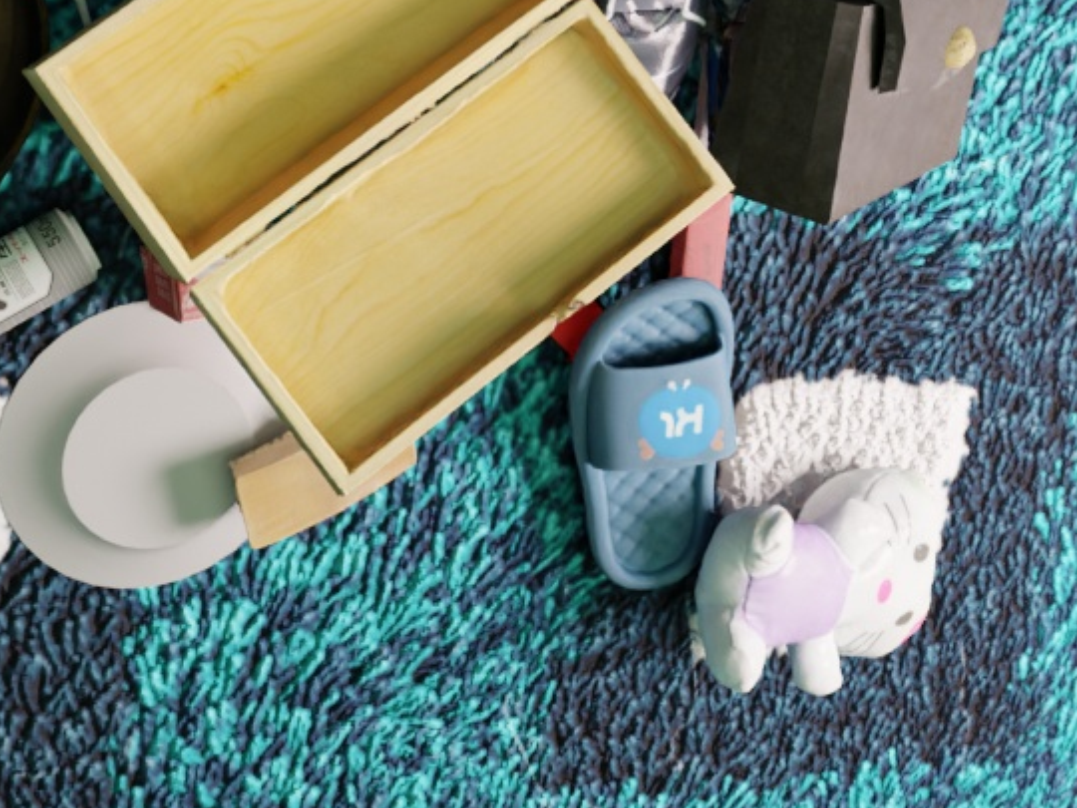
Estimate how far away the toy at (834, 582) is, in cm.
116.9
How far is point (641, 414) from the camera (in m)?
1.071
